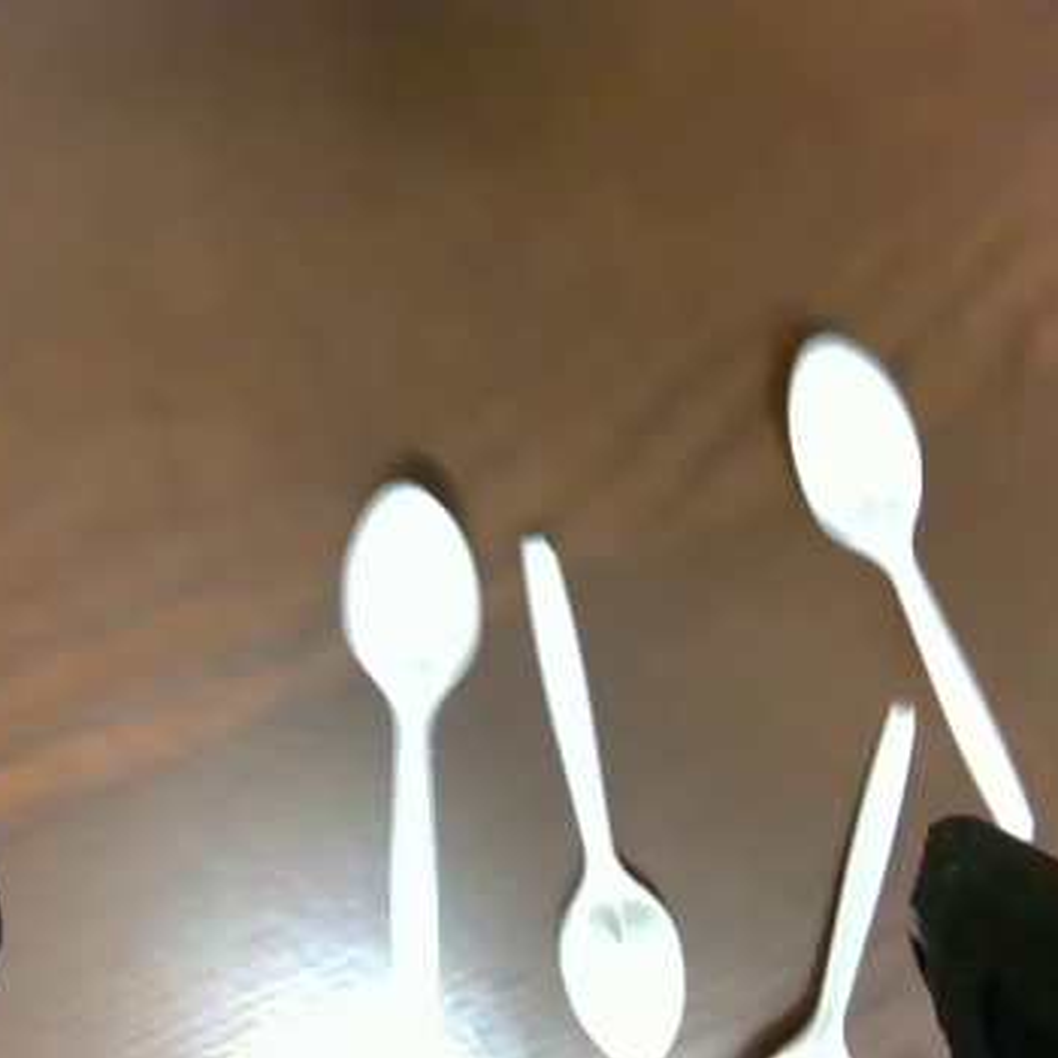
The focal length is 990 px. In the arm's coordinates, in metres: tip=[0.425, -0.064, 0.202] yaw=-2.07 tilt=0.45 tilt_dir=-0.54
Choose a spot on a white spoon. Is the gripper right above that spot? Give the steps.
White spoon: at (406, 560)
Where the gripper would land: (427, 666)
Gap right in the picture ≈ -0.006 m
Gap up in the picture ≈ 0.032 m
Picture right, in the arm's axes = (cos(yaw), sin(yaw)) = (cos(-2.07), sin(-2.07)) = (-0.479, -0.878)
Picture up, in the arm's axes = (-sin(yaw), cos(yaw)) = (0.878, -0.479)
Move = gap right · picture right + gap up · picture up = -0.006 · (-0.479, -0.878) + 0.032 · (0.878, -0.479) = (0.031, -0.010) m
Goal = tip + move = (0.425, -0.064) + (0.031, -0.010) = (0.456, -0.074) m
Length of the move = √(0.031² + (-0.010)²) = 0.033 m
Lined up (within 0.02 m)? 0.033 ≥ 0.02, so no
